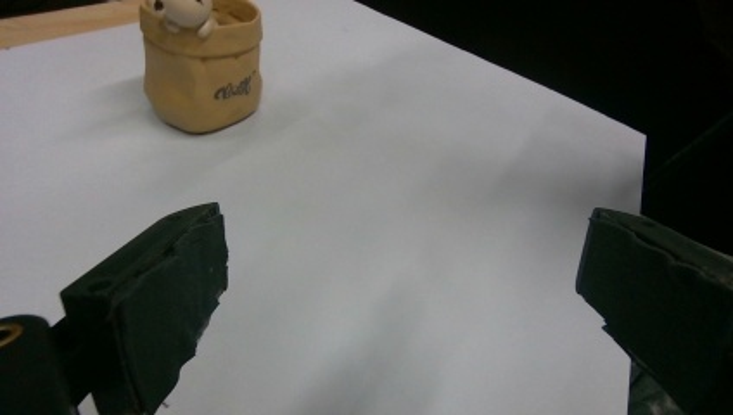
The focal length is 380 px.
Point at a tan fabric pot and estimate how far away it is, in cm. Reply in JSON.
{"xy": [203, 71], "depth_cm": 24.7}
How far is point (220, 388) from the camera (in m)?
0.167
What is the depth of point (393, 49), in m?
0.463
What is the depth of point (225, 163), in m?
0.265
